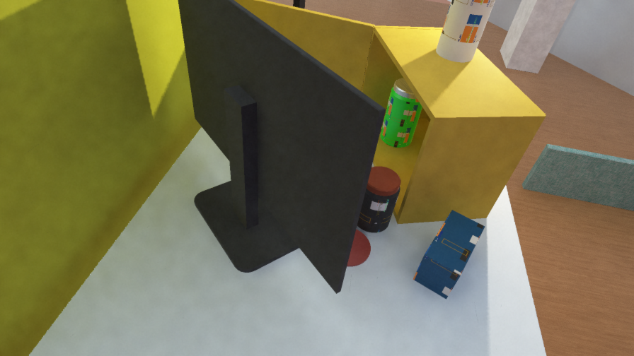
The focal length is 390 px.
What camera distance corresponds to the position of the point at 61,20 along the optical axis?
0.527 m

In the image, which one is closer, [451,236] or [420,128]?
[451,236]

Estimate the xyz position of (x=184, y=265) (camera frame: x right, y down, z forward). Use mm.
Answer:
(-230, 151, 672)

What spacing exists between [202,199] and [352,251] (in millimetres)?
314

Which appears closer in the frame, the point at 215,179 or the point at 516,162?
the point at 516,162

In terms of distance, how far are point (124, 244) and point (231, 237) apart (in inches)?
7.37

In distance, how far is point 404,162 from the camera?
36.17 inches

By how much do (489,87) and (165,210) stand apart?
2.148 feet

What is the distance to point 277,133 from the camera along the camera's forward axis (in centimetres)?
54.4

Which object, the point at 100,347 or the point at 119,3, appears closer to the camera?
the point at 100,347

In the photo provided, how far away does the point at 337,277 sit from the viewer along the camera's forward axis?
54.3cm

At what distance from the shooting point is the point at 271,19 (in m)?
0.946

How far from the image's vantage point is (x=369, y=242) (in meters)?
0.741

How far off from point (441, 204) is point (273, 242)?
1.109 ft

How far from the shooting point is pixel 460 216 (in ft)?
2.349

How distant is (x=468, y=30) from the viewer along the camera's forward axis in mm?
733

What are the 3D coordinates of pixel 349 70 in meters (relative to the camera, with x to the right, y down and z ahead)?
(0.081, -0.265, 0.960)

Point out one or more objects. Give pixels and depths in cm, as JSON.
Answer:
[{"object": "box", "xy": [448, 253], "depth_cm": 64.9}, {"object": "monitor", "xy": [277, 141], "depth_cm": 55.1}, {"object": "jar", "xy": [379, 199], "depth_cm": 69.5}]
